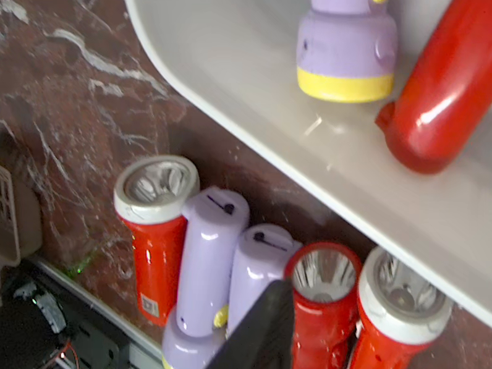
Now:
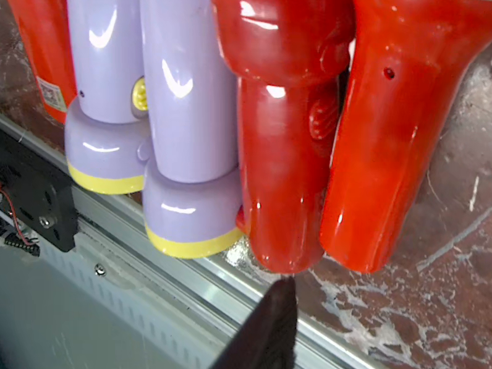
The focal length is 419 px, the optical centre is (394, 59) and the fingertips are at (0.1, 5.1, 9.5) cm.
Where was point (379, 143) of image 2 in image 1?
out of view
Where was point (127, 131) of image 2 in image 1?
[207, 341]
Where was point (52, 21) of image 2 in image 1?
[166, 270]
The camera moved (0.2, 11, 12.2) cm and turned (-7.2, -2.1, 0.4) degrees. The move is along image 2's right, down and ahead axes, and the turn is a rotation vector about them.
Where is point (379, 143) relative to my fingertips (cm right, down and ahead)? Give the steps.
Match in image 1: out of view, so can't triangulate
Estimated depth ≈ 11.9 cm
Right of the camera ≈ -0.4 cm
Down from the camera ≈ 2.2 cm
From the fingertips = (right, down, depth) - fingertips = (-0.4, 2.2, 11.9) - (0.1, 5.1, 9.5) = (-0.5, -2.9, 2.4) cm
If I closed now, would that point be between the fingertips? no
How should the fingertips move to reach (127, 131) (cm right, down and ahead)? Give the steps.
Match in image 1: (207, 341)
Lens distortion: small, but non-square pixels can throw off triangulation
Estimated depth ≈ 18.0 cm
Right of the camera ≈ -11.5 cm
Down from the camera ≈ 2.9 cm
From the fingertips = (right, down, depth) - fingertips = (-11.5, 2.9, 18.0) - (0.1, 5.1, 9.5) = (-11.6, -2.2, 8.5) cm
If I closed now, would that point be between the fingertips? no
